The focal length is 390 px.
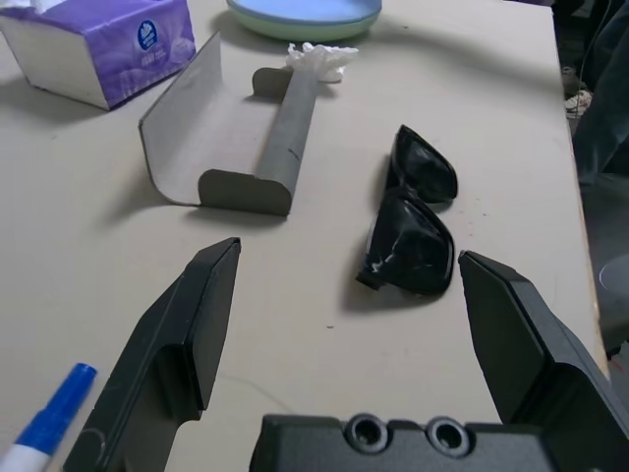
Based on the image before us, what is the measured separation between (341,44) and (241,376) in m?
0.41

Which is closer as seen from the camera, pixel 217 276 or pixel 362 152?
pixel 217 276

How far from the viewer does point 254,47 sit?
1.432 ft

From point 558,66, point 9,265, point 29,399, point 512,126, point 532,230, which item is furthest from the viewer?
point 558,66

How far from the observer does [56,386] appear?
173 millimetres

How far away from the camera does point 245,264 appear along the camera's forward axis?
22.8 centimetres

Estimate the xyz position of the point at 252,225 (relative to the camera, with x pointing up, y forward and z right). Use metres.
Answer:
(0.008, 0.250, -0.040)

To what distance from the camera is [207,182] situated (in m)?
0.24

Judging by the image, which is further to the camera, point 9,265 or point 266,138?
point 266,138

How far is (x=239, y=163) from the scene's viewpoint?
29.0cm

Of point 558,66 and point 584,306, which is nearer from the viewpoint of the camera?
point 584,306

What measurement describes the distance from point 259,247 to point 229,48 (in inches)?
11.61

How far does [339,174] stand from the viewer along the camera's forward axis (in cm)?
29.2

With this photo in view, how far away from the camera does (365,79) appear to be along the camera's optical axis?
0.40 meters

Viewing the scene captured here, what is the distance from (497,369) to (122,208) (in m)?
0.23

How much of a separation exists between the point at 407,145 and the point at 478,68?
0.771ft

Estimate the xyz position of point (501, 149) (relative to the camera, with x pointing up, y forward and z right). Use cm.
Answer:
(7.5, 33.0, 16.0)

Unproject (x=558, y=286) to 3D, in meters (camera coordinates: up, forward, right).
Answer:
(-0.030, 0.233, 0.147)

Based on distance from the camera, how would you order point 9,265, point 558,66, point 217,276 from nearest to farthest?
point 217,276 < point 9,265 < point 558,66

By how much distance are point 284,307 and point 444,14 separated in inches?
21.39

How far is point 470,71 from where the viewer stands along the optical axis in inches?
17.03

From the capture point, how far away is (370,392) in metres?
0.18

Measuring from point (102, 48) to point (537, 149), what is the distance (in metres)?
0.36
